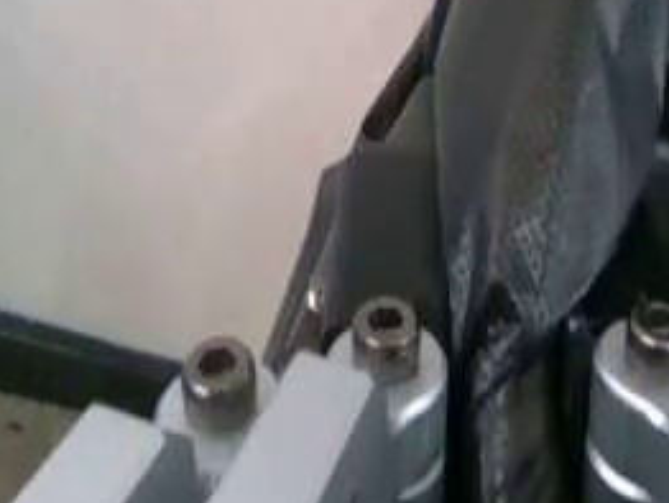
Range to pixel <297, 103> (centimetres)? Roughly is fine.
The camera is separated from pixel <297, 103> by 40 cm.

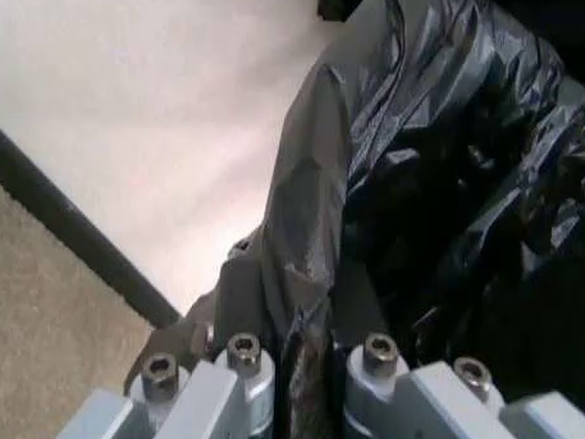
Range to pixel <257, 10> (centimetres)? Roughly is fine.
The camera is separated from pixel <257, 10> by 35 cm.

